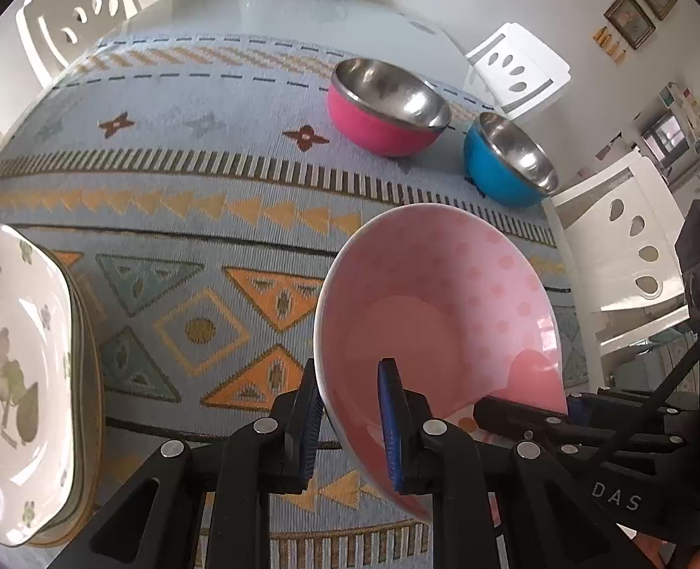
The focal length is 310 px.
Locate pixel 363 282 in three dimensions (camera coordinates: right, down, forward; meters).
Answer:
(0.007, -0.001, 0.151)

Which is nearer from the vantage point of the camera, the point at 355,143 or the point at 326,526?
the point at 326,526

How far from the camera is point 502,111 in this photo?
472 mm

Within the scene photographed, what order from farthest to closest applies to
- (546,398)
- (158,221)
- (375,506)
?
(158,221), (375,506), (546,398)

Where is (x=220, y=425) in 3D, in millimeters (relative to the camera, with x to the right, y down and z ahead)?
(-74, 80, 152)

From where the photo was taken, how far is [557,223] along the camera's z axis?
0.358m

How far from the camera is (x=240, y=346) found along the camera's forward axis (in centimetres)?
17.5

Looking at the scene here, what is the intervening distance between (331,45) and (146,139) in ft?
1.109

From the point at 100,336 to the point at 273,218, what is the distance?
148 millimetres

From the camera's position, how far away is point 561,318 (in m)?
0.276

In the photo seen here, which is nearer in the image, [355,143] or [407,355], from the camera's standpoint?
[407,355]

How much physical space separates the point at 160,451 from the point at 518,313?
180 mm

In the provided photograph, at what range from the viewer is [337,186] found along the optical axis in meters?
0.251

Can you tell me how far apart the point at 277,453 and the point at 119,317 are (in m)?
0.154

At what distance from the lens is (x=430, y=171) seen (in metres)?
0.300

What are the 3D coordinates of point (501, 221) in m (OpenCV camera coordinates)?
(0.166, -0.069, 0.306)

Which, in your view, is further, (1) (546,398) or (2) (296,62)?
(2) (296,62)

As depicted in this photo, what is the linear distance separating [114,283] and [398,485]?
7.93 inches

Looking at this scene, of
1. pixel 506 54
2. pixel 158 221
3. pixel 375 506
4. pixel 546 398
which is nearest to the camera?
pixel 546 398

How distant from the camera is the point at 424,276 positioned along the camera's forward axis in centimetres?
17.4

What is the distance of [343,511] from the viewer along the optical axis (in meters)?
0.150

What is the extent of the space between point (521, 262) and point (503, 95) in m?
0.681

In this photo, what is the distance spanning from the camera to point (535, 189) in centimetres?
25.4
